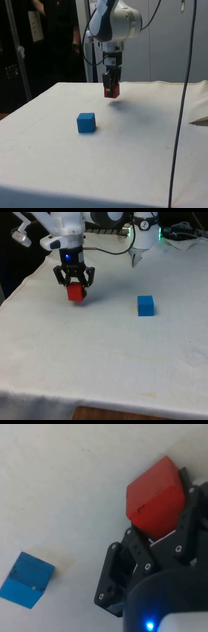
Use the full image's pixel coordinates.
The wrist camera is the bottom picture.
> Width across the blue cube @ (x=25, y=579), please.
Approximately 5.0 cm
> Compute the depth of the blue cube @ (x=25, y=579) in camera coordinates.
Approximately 34.7 cm
